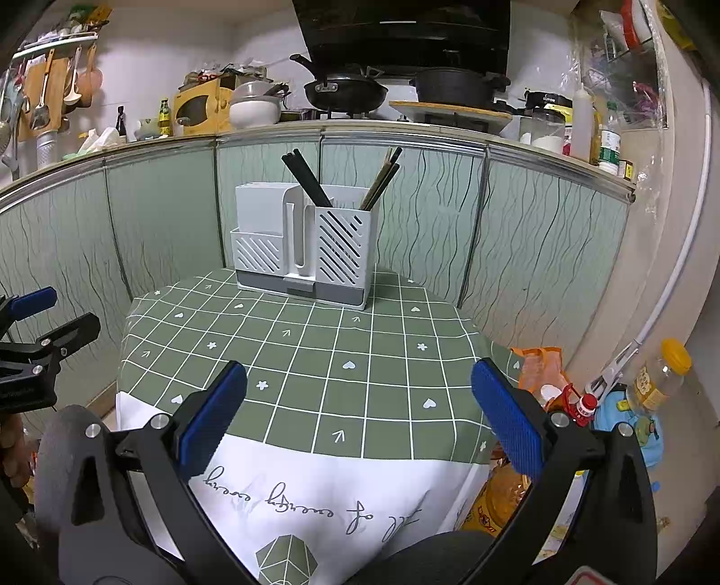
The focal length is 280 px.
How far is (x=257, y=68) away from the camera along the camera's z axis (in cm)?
97.9

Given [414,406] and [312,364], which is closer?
[414,406]

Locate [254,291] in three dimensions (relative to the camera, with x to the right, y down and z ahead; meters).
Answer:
(-0.186, 0.007, 0.475)

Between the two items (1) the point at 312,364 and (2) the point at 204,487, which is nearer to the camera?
(2) the point at 204,487

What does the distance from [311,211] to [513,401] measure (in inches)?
14.40

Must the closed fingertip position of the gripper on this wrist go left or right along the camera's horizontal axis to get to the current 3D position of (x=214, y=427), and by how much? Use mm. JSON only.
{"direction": "left", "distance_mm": 50}

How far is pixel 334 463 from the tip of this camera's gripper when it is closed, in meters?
0.158

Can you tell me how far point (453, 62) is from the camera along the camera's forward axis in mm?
703

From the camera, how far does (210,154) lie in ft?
2.713

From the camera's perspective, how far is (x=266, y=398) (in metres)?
0.280

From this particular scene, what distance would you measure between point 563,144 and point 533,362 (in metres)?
0.591

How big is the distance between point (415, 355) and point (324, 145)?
0.623 m

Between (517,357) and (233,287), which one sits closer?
(517,357)

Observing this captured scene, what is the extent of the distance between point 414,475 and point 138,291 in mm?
906

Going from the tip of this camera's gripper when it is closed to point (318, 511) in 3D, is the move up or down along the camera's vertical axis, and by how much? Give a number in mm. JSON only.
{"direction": "down", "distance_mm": 149}

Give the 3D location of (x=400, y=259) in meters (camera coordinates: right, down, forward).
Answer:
(0.121, -0.079, 0.771)

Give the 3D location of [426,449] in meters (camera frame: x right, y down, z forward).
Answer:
(0.069, 0.160, 0.235)

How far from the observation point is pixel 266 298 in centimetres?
45.7

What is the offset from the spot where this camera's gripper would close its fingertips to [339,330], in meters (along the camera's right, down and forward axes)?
(-0.027, 0.026, 0.265)

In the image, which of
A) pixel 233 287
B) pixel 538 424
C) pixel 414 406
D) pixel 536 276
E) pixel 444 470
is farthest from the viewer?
pixel 536 276

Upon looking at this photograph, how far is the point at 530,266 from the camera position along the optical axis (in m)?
0.620

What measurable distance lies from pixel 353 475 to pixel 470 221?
627 mm

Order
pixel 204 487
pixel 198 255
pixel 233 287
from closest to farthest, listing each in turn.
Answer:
pixel 204 487 → pixel 233 287 → pixel 198 255

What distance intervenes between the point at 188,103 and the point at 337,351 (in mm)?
1408

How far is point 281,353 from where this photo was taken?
0.345m

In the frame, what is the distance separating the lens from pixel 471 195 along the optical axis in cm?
61.9

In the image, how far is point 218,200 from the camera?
92.8cm
